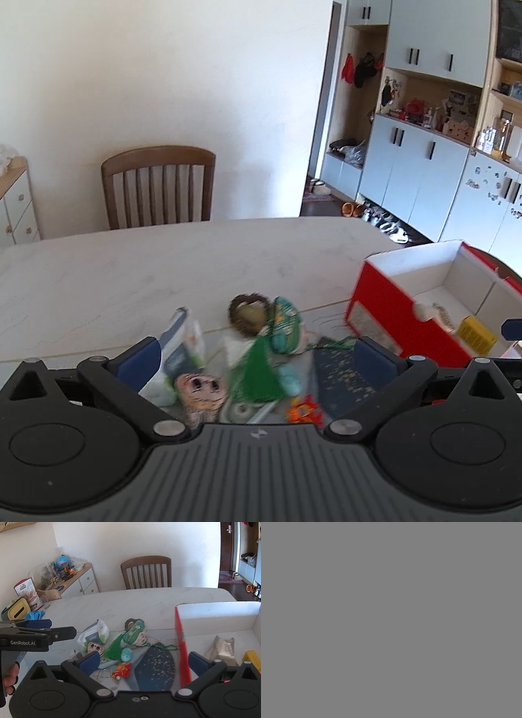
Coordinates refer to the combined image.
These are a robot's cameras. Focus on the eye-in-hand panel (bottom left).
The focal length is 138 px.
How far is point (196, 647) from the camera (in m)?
0.359
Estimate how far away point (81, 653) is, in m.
0.388
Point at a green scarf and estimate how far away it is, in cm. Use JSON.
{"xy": [136, 633], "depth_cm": 37.3}
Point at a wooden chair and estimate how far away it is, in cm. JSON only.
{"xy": [146, 572], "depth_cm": 124.4}
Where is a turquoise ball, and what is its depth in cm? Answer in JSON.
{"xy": [126, 654], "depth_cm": 34.9}
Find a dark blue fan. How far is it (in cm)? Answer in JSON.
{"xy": [157, 666], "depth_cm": 33.5}
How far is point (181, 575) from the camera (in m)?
1.291
